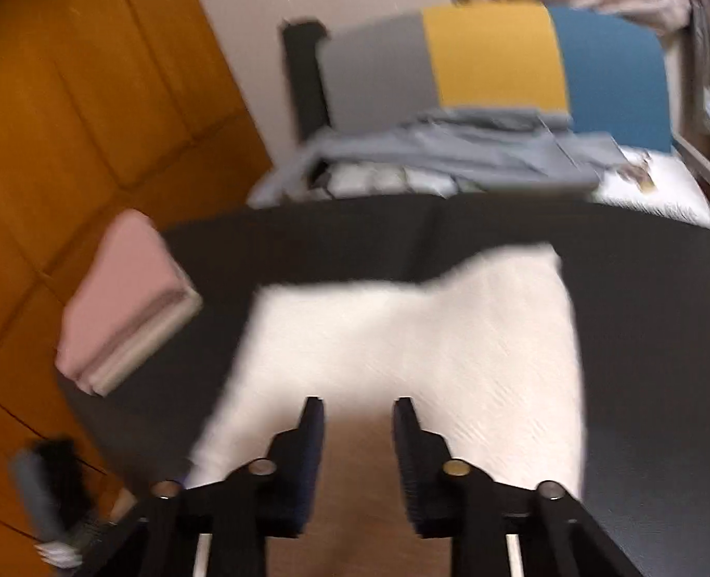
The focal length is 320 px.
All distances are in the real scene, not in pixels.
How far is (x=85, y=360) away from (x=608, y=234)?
77.1 centimetres

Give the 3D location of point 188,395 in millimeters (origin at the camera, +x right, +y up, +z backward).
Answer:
(-203, -125, -333)

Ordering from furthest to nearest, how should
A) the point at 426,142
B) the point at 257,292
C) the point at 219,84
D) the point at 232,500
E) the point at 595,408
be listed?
the point at 219,84
the point at 426,142
the point at 257,292
the point at 595,408
the point at 232,500

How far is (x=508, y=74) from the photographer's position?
0.67 m

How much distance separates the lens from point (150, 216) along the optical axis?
0.96 meters

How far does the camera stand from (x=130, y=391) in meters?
0.37

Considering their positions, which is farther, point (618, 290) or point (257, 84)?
point (257, 84)

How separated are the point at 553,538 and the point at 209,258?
0.62 metres

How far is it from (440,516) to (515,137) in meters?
0.85

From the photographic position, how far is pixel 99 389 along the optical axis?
376 millimetres

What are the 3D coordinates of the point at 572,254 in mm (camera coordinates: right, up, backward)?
(251, 46, -308)

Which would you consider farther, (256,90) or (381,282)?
(256,90)

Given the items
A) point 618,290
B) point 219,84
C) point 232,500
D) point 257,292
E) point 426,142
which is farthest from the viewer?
point 219,84

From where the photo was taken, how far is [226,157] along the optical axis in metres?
1.25

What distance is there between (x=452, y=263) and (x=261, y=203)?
56.0 centimetres

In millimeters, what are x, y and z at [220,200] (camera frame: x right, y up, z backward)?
(-571, 389, -1251)

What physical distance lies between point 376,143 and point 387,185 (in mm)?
202

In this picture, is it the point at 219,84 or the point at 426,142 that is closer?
the point at 426,142

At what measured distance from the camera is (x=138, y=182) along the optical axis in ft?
2.93

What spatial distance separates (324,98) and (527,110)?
684 mm

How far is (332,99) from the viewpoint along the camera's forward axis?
3.110 ft

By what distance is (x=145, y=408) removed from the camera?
0.34 meters

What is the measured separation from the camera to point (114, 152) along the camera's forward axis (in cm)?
78.1
